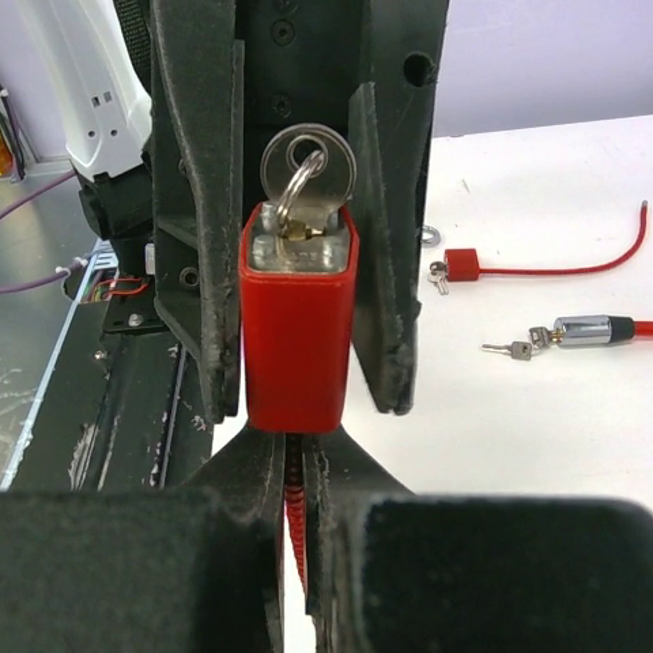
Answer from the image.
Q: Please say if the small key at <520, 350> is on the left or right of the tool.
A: right
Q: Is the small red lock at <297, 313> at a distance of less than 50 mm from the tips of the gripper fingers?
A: no
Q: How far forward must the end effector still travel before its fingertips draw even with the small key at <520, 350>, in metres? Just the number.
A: 0.203
